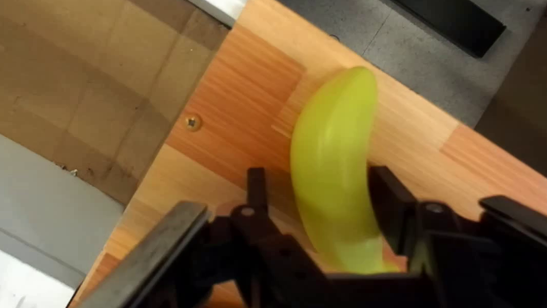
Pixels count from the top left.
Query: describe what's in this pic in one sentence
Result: A dark gripper has its fingers on either side of a yellow-green toy-looking banana lying on a wooden surface.
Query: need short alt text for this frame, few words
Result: Gripper around a banana on wood
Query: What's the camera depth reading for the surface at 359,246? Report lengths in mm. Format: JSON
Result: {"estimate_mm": 168}
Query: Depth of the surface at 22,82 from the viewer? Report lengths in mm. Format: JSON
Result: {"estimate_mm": 269}
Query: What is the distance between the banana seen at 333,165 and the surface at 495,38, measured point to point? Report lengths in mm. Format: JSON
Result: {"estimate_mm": 791}
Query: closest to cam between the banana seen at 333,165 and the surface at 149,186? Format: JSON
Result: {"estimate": "banana seen at 333,165"}
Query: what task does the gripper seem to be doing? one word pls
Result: Grasping
